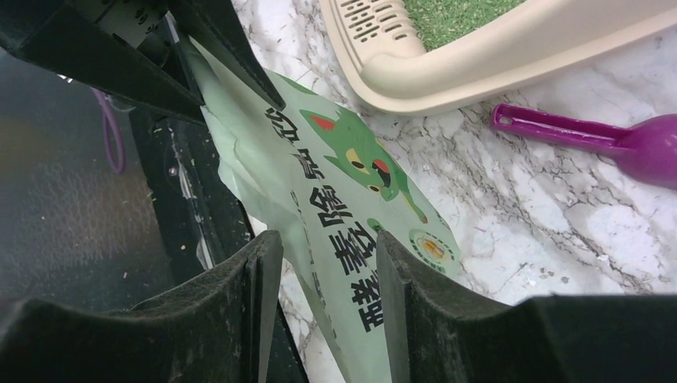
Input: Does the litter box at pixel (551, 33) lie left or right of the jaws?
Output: right
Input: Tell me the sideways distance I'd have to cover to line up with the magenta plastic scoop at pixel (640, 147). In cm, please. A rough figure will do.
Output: right by 26
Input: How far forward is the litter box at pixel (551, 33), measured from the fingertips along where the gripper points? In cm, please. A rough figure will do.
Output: 17
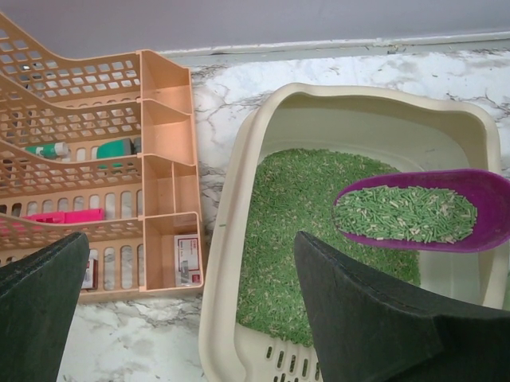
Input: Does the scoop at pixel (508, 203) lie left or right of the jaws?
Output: right
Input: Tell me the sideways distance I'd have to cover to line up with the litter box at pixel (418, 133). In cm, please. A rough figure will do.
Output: right by 26
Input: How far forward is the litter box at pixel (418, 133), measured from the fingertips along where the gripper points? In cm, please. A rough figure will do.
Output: 24
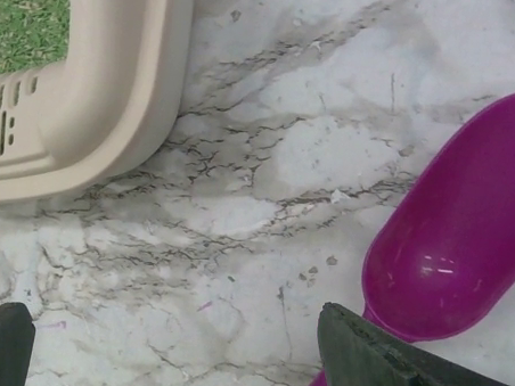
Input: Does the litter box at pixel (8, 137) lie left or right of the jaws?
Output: left
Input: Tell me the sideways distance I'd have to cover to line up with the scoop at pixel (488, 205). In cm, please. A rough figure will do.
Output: right by 14
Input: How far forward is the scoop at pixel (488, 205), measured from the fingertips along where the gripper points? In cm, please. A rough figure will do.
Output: 7
